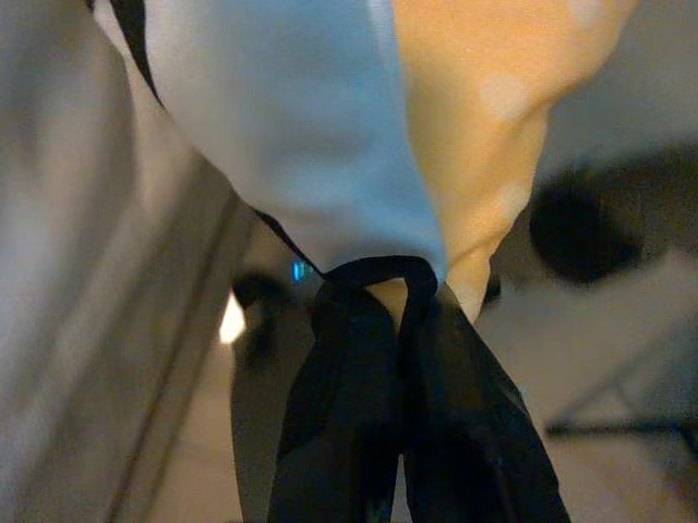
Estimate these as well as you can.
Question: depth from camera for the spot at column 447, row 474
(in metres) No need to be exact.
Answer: 0.06

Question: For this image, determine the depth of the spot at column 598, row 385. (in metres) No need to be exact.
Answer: 0.89

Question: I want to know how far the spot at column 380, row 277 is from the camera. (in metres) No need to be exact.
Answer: 0.08

